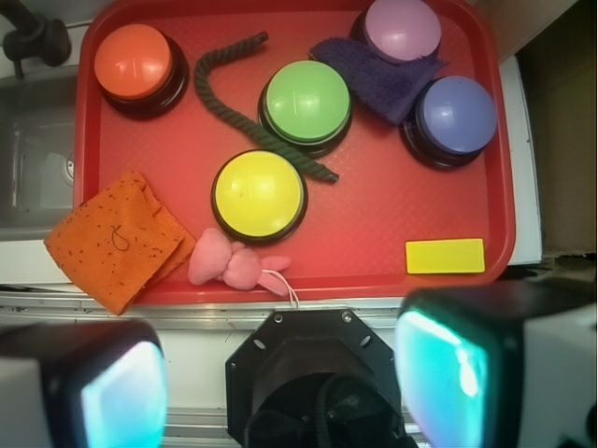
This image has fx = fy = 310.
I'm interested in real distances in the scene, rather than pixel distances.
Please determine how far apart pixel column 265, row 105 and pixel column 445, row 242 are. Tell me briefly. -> approx 20.3 centimeters
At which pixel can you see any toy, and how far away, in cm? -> column 228, row 265, 25.4 centimeters
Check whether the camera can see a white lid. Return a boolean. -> false
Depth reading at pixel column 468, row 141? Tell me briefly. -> The camera is 26.3 centimeters from pixel column 468, row 141.
